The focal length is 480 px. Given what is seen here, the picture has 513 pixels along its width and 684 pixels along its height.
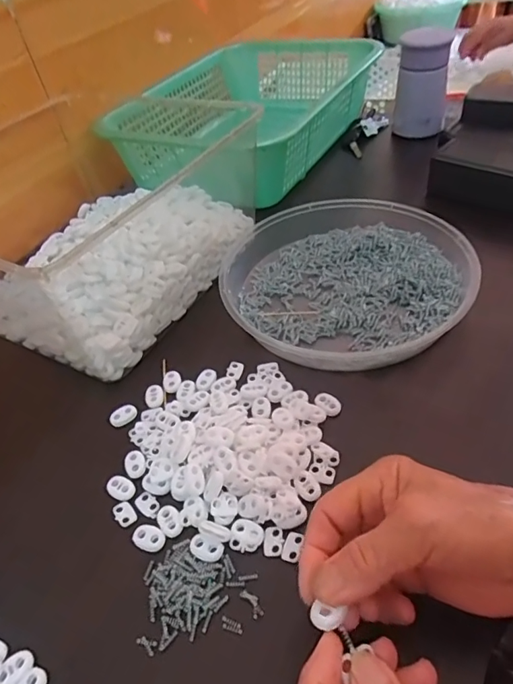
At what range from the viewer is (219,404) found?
38.3cm

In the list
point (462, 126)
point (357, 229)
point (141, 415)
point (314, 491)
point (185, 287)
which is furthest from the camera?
point (462, 126)

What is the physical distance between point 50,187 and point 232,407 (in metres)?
0.464

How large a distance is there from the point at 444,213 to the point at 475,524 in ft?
1.490

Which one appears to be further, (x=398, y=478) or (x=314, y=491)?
(x=314, y=491)

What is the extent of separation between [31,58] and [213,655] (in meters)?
0.647

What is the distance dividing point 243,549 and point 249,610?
36 millimetres

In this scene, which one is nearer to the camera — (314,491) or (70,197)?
(314,491)

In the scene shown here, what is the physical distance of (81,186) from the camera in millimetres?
680

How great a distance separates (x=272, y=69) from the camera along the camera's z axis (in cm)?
84.8

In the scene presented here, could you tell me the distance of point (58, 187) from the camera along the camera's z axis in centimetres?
66.2

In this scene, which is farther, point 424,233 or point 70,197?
point 70,197

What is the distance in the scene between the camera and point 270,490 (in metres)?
0.326

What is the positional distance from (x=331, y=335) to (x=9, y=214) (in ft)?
1.562

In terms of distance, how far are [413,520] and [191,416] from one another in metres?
0.213

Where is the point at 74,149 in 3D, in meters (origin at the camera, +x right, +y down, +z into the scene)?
(-0.249, -0.263, 0.650)

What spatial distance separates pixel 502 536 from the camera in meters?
0.206

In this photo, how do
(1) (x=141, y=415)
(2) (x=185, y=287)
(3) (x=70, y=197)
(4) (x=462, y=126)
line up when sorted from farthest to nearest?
(3) (x=70, y=197) → (4) (x=462, y=126) → (2) (x=185, y=287) → (1) (x=141, y=415)

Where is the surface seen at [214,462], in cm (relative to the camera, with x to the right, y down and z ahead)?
(-3.0, 8.7, 34.3)

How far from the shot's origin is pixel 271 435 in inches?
14.15

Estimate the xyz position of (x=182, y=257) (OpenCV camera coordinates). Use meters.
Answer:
(-0.072, -0.083, 0.467)

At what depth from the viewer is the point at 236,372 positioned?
1.385 ft

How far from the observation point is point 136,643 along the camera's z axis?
279 mm
